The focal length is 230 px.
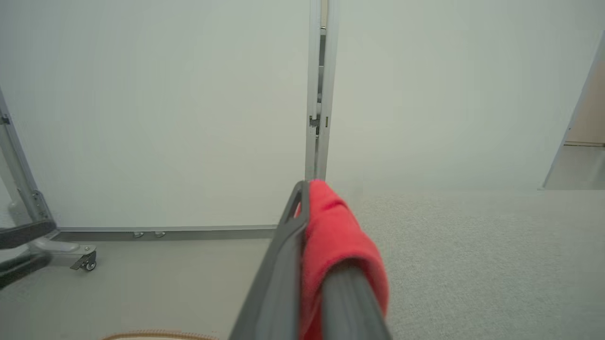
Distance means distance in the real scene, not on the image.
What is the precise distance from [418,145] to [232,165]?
0.659m

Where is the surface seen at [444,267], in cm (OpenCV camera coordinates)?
(21.1, 14.6, 33.8)

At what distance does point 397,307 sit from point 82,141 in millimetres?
982

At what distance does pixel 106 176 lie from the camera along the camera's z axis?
77.9 centimetres

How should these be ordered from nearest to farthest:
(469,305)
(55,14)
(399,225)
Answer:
(469,305)
(399,225)
(55,14)

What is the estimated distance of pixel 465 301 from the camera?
0.938 feet

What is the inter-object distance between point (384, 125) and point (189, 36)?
66.0 centimetres

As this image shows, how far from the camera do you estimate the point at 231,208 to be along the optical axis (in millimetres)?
862

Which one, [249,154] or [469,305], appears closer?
[469,305]

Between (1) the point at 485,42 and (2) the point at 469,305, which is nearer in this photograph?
(2) the point at 469,305

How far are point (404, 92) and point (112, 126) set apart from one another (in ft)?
3.109

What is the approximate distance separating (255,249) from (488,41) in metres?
1.060

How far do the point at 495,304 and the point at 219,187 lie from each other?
0.775m

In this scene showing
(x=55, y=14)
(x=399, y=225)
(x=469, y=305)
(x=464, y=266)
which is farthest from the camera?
(x=55, y=14)

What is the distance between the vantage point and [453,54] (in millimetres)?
718

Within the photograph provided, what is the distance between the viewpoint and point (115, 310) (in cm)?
63.1

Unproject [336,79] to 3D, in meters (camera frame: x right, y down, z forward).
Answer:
(0.110, -0.285, 0.726)

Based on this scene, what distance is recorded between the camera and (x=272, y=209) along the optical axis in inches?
34.55

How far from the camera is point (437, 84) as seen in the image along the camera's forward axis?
0.749 meters

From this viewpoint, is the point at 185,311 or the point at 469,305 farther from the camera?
the point at 185,311

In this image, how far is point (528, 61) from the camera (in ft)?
2.421

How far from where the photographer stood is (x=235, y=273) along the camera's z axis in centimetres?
76.7

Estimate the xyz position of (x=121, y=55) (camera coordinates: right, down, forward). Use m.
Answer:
(-0.523, -0.331, 0.653)
